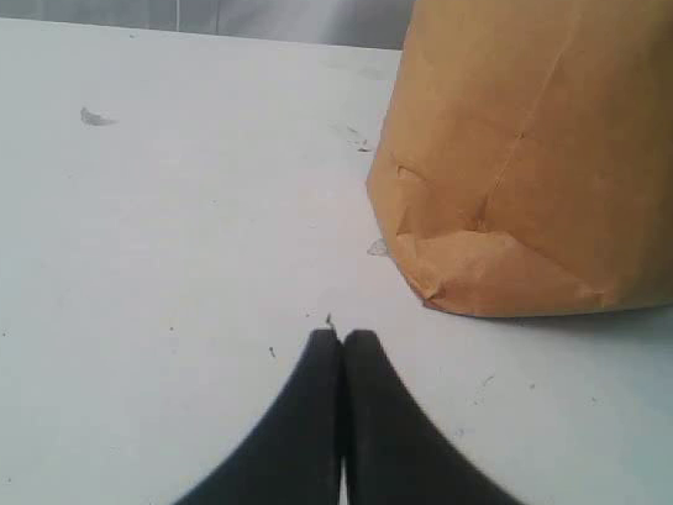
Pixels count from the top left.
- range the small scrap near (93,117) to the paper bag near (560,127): 36.9 cm.
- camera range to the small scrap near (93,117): 49.3 cm.
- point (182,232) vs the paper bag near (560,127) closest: The paper bag near (560,127).
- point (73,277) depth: 35.0 cm.
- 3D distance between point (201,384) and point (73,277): 10.6 cm.
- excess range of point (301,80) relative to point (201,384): 32.0 cm.
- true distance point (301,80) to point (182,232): 29.1 cm.
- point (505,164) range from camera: 33.0 cm.
